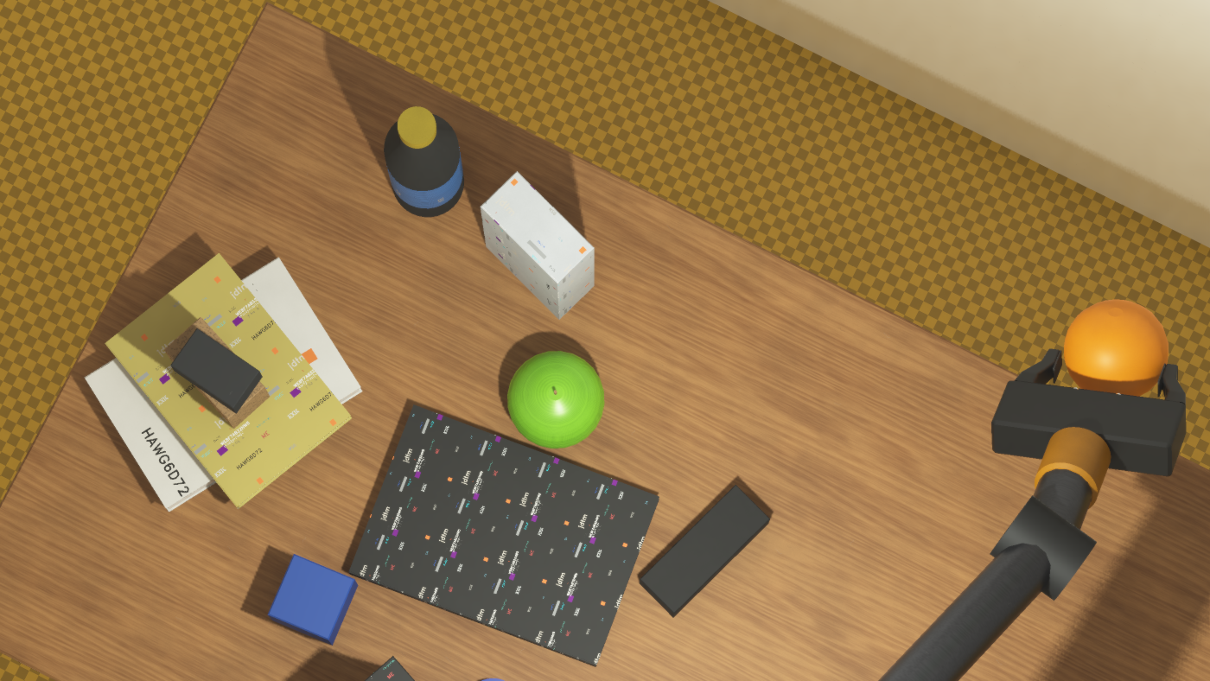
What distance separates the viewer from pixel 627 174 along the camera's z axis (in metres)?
4.338

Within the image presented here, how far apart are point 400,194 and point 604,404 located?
241 millimetres

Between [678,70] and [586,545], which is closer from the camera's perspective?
[586,545]

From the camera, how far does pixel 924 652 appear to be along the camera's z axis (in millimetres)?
3168

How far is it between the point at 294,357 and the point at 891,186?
0.978 metres

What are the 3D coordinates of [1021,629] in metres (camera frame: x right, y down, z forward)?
(0.340, 0.236, 3.546)

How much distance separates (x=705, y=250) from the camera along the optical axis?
359.4 cm

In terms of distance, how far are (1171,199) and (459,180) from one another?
95.0cm

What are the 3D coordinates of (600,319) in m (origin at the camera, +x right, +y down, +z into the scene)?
(-0.004, -0.017, 3.585)

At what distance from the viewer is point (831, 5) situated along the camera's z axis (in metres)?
4.141

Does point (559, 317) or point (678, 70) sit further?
point (678, 70)

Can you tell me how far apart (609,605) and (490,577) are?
10.0 centimetres

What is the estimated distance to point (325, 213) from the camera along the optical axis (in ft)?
11.806

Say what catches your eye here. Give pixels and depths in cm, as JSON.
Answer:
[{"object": "block", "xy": [704, 550], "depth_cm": 351.8}]

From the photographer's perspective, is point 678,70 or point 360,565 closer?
point 360,565

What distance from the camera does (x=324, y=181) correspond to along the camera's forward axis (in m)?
3.603

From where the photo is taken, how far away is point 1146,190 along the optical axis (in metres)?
4.230

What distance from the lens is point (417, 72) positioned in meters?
4.354
